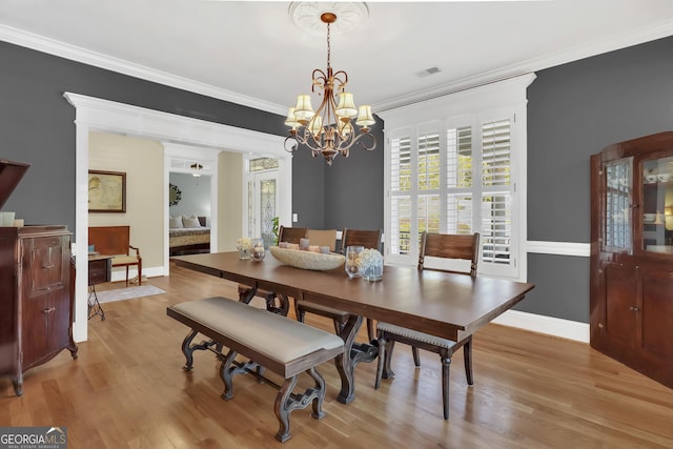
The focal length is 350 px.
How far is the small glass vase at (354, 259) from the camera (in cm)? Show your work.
Endpoints: (355, 246), (350, 278)
Actual span ~ 19.8 cm
Apparent span = sqrt((355 - 350)**2 + (278 - 246)**2) = 32 px
Depth = focal length * actual span / apparent span = 350 * 19.8 / 32 = 216.6 cm
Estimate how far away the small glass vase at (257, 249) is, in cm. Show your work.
Endpoints: (257, 238), (258, 261)
Actual span ~ 18.3 cm
Apparent span = sqrt((258 - 257)**2 + (261 - 238)**2) = 23 px
Depth = focal length * actual span / apparent span = 350 * 18.3 / 23 = 278.5 cm
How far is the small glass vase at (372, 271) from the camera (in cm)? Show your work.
Endpoints: (361, 272), (383, 272)
Actual span ~ 12.3 cm
Apparent span = 383 - 361 = 22 px
Depth = focal length * actual span / apparent span = 350 * 12.3 / 22 = 195.7 cm
